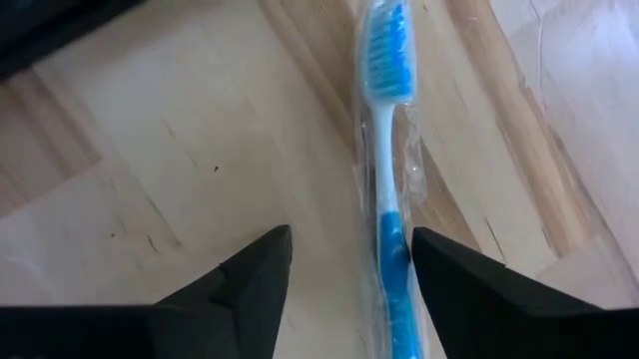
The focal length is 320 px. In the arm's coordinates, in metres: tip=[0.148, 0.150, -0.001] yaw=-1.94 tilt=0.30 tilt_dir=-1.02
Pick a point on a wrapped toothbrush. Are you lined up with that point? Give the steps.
Wrapped toothbrush: at (388, 189)
Going straight down, the gripper lands at: (351, 238)
Error right in the image ≈ 0.011 m
Error up in the image ≈ 0.017 m
Image right, in the arm's axes = (cos(yaw), sin(yaw)) = (cos(-1.94), sin(-1.94)) = (-0.361, -0.933)
Image up, in the arm's axes = (-sin(yaw), cos(yaw)) = (0.933, -0.361)
Move = error right × image right + error up × image up = 0.011 × (-0.361, -0.933) + 0.017 × (0.933, -0.361) = (0.012, -0.016) m
Target = tip + move = (0.148, 0.150) + (0.012, -0.016) = (0.160, 0.134) m
Distance to move = √(0.012² + (-0.016)²) = 0.02000 m
Lined up (within 0.02 m)? 0.02000 ≥ 0.02, so no
